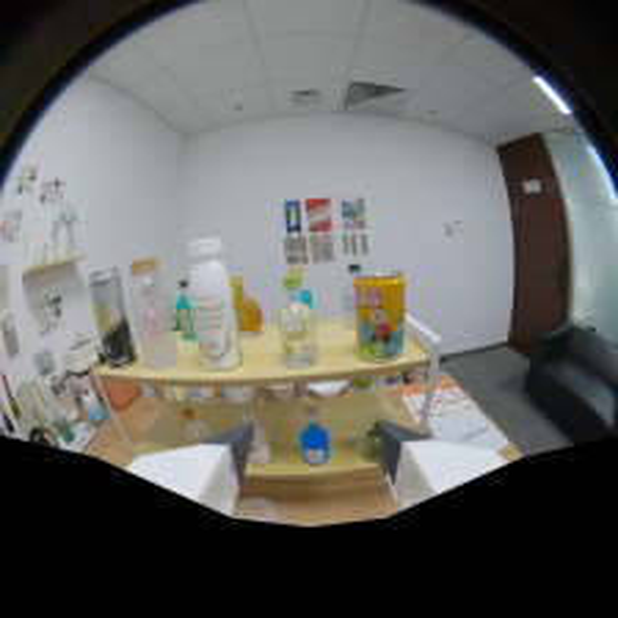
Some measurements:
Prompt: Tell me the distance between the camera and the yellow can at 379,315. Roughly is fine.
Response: 9 inches

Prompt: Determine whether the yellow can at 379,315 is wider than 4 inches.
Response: no

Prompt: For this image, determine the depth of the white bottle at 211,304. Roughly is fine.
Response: 10 inches

